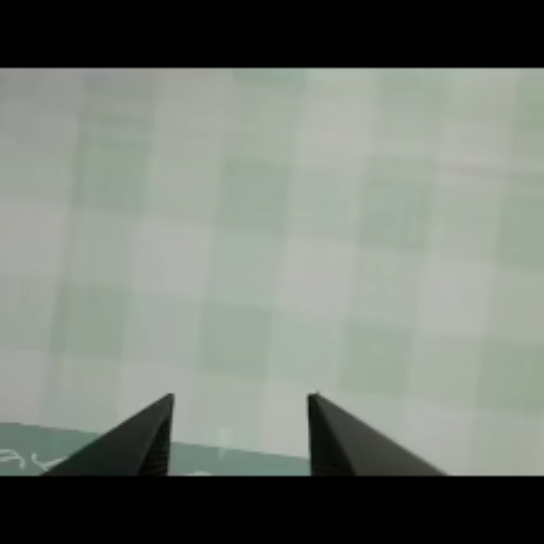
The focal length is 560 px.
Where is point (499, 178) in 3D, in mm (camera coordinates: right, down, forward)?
(150, -71, 319)

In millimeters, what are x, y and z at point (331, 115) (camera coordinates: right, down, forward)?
(54, -106, 313)

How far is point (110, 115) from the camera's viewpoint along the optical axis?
305 millimetres

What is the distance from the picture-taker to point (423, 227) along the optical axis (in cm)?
31.6

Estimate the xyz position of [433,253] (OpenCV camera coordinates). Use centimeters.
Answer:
(11.2, -2.8, 31.6)

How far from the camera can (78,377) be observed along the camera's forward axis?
30.4 cm

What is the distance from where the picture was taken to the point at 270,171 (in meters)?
0.311

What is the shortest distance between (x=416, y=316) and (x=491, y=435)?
0.263ft

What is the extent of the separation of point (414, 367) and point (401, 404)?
0.022 m

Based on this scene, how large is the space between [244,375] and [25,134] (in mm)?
177

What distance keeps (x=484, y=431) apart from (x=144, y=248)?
8.55 inches

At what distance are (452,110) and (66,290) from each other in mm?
239

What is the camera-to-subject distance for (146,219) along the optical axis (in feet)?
1.006

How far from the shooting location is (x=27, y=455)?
11.85 inches

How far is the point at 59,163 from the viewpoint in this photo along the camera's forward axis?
304 millimetres

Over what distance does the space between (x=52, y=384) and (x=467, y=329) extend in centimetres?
23.4

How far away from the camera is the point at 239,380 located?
1.014 ft

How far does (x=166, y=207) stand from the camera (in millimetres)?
307
